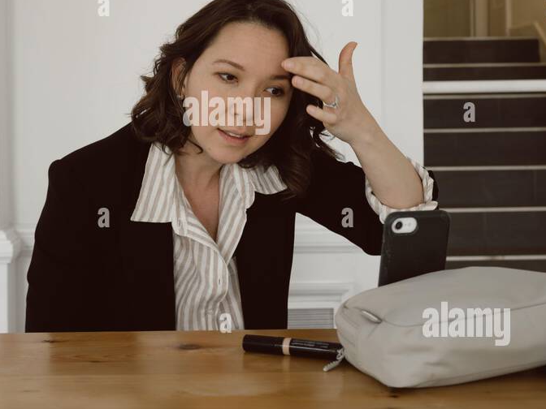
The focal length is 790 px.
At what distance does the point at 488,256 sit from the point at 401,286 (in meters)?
3.31

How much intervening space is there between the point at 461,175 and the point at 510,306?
12.3ft

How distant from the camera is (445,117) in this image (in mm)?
5039

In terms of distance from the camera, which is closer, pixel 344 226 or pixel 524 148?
pixel 344 226

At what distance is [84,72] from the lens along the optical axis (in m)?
2.29

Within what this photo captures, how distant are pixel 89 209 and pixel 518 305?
0.95 m

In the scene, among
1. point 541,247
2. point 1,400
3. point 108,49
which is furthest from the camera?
point 541,247

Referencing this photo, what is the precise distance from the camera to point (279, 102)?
1.59 m

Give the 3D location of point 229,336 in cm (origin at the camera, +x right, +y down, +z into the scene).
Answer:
(-6, 19, 115)

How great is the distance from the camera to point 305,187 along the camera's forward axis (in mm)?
1760

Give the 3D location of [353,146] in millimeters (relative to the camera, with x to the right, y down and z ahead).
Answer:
(152, -112, 1518)

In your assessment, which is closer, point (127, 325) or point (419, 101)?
point (127, 325)

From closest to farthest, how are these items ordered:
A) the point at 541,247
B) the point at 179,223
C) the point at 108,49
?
the point at 179,223
the point at 108,49
the point at 541,247

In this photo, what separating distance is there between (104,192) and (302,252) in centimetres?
92

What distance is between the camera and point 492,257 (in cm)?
406

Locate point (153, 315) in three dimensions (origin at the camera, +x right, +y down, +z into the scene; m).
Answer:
(-0.24, 0.22, 1.60)

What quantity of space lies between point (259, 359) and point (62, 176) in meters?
0.74

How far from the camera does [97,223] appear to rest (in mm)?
1600

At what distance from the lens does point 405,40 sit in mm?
2365

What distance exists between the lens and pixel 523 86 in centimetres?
265

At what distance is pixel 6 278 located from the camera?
2194 mm

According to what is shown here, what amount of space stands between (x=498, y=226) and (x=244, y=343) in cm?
356

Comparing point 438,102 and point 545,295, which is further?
point 438,102
